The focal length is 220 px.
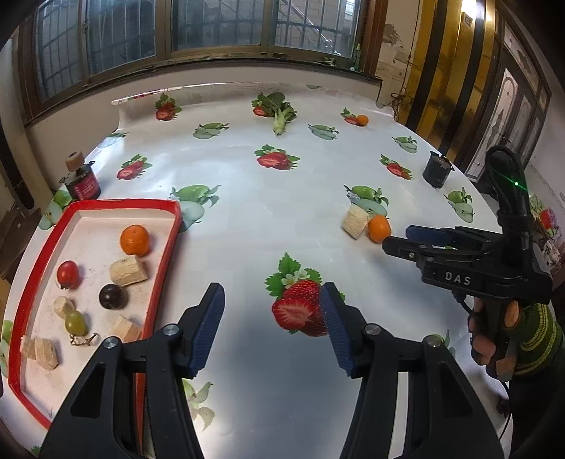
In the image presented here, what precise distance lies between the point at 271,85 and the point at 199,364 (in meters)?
0.61

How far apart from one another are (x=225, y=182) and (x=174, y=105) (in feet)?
1.21

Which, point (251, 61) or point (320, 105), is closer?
point (320, 105)

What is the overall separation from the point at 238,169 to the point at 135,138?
31.4cm

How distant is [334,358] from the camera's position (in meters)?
0.17

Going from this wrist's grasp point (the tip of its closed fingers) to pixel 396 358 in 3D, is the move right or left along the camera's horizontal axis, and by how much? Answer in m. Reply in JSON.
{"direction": "right", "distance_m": 0.041}

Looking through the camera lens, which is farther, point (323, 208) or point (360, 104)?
point (360, 104)

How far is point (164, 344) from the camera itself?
0.07 meters

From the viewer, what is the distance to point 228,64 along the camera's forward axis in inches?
38.48

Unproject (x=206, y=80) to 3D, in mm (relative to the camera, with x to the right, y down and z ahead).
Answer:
(-390, -905, 1033)

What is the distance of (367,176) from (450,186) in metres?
0.24

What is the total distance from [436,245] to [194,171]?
14.05 inches

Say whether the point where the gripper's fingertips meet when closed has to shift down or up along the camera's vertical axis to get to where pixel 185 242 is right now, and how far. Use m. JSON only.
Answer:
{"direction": "up", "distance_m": 0.022}

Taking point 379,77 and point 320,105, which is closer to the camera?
point 320,105

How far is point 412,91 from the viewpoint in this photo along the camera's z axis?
103.9 cm

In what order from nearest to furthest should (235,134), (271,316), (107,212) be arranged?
(271,316)
(107,212)
(235,134)

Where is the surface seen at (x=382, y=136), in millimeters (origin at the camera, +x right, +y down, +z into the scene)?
(317, -269, 518)

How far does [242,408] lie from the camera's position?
13.3 centimetres

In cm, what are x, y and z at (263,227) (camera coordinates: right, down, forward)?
(-0.9, -0.5, 26.2)

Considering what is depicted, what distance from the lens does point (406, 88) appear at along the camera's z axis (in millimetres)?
1058

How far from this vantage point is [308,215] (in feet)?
0.92

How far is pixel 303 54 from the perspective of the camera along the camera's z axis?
3.312 feet

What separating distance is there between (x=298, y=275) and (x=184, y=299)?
0.12m

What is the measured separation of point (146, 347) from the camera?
63 mm

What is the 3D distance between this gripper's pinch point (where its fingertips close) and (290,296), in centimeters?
8.3

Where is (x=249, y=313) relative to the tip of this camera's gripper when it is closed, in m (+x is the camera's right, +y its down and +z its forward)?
(-0.021, 0.041, 0.062)

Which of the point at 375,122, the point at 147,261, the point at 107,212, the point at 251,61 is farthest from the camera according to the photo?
the point at 251,61
